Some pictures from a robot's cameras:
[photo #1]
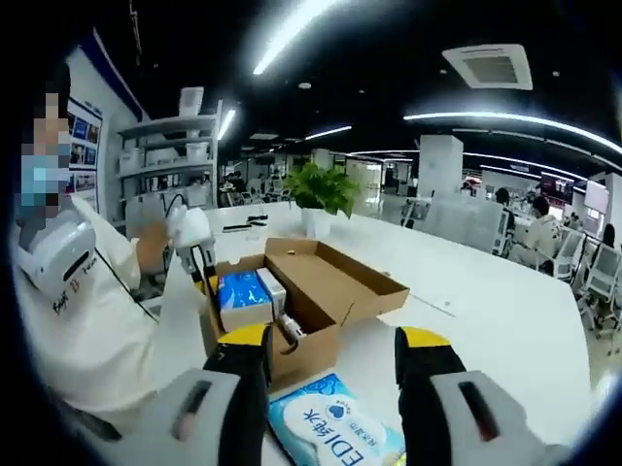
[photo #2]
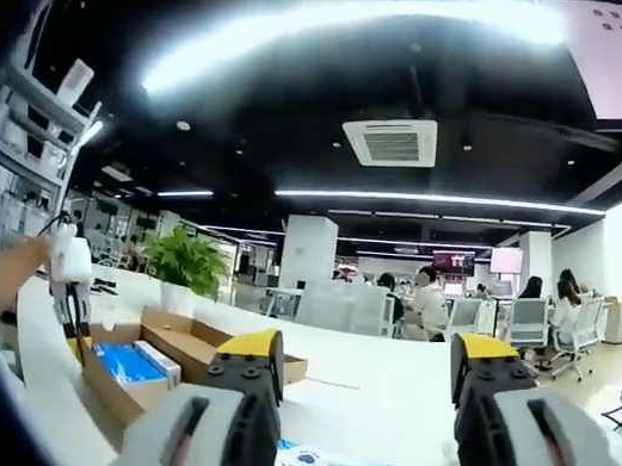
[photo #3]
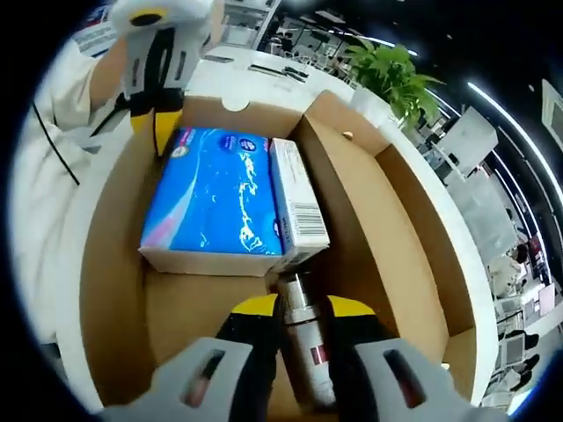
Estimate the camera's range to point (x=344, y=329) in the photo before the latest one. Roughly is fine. 119 cm
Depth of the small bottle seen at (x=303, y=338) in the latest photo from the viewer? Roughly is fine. 11 cm
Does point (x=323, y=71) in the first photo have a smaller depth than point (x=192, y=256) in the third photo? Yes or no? No
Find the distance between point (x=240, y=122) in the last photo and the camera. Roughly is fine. 17 cm
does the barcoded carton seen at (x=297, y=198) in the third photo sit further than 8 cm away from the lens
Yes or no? Yes
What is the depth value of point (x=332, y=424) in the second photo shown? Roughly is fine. 32 cm
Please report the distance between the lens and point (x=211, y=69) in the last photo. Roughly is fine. 43 cm
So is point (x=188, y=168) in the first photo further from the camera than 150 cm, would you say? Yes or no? Yes
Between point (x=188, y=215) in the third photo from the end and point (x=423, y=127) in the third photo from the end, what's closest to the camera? Point (x=188, y=215) in the third photo from the end
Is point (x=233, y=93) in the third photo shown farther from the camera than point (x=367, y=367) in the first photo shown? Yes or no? Yes
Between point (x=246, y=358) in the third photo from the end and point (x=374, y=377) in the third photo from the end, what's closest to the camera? Point (x=246, y=358) in the third photo from the end
